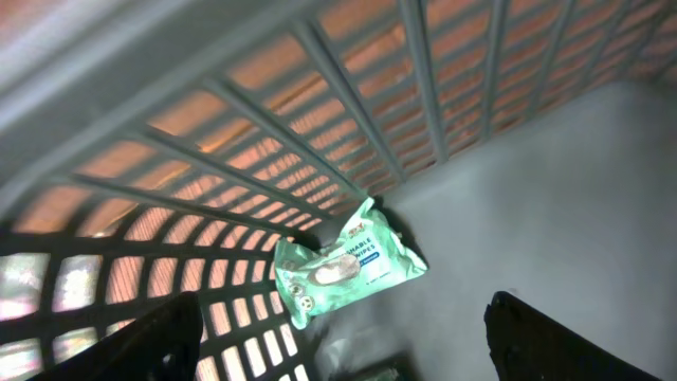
The Euclidean distance from the gripper fingertips to the green packet is 0.187 m.
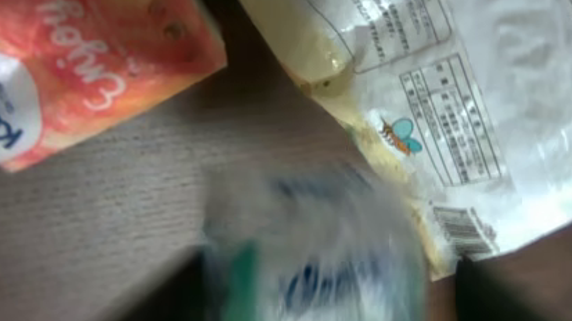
The Euclidean distance from the gripper fingertips to the orange packet is 0.087 m.
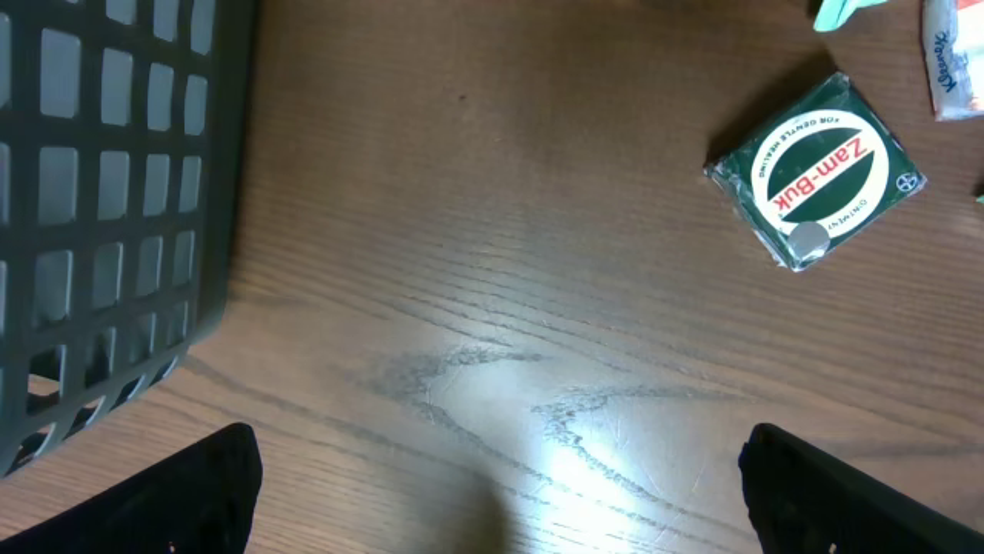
The Euclidean distance from the gripper fingertips to the small green Zam-Buk box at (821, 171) is 0.202 m.
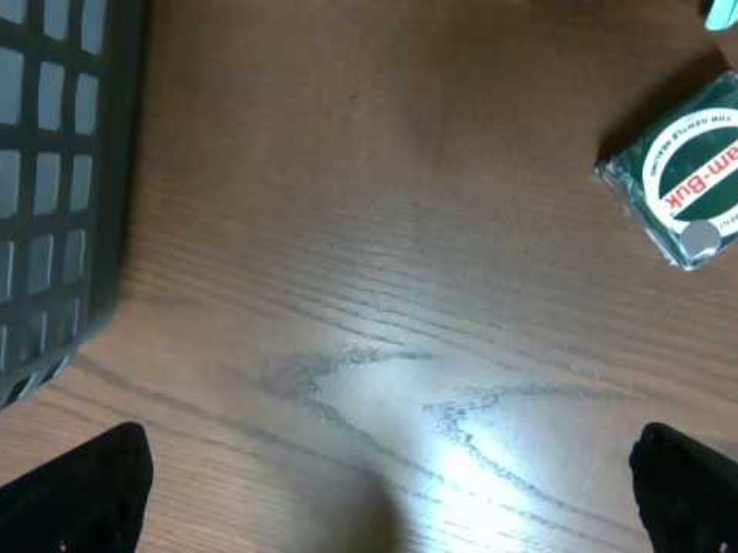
The Euclidean distance from the gripper fingertips to the small green Zam-Buk box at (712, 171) is 0.202 m.
